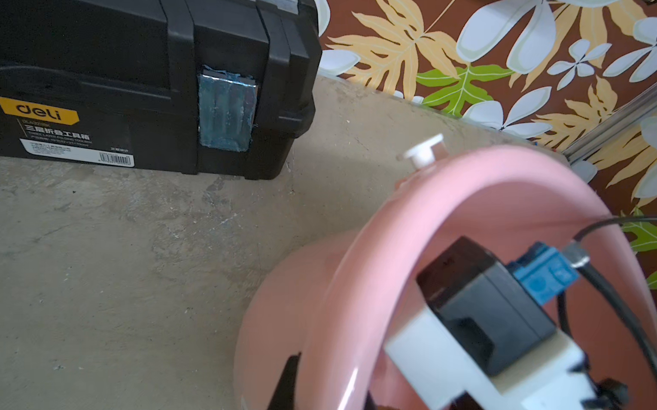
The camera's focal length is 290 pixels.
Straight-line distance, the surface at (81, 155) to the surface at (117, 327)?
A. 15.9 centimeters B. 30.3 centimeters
A.
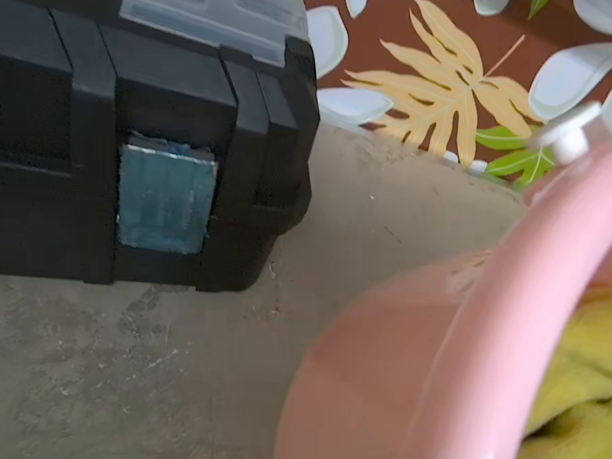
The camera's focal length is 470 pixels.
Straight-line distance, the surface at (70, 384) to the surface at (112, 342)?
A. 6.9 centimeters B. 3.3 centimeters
B.
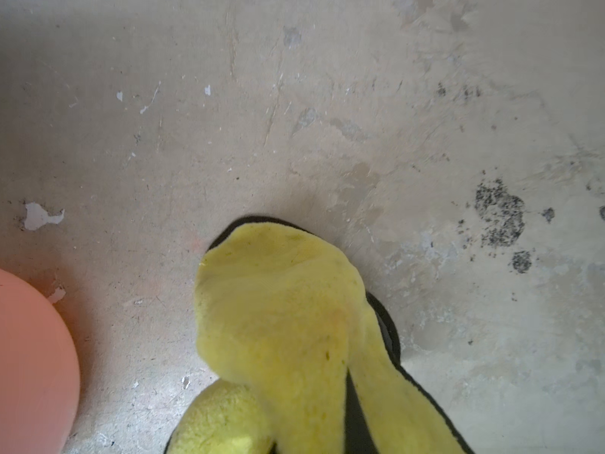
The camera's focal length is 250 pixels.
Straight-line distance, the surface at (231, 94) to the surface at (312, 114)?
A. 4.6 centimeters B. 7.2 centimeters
B.
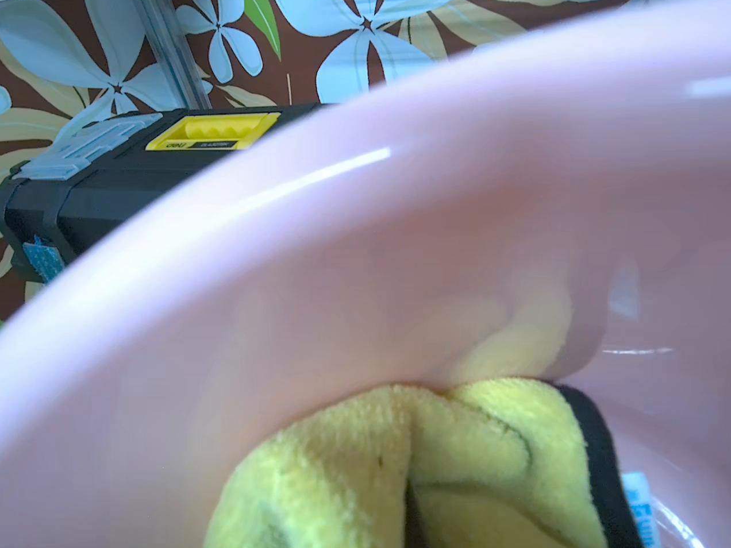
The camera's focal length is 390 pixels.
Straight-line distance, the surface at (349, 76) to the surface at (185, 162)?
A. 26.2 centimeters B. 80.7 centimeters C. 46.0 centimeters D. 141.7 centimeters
A.
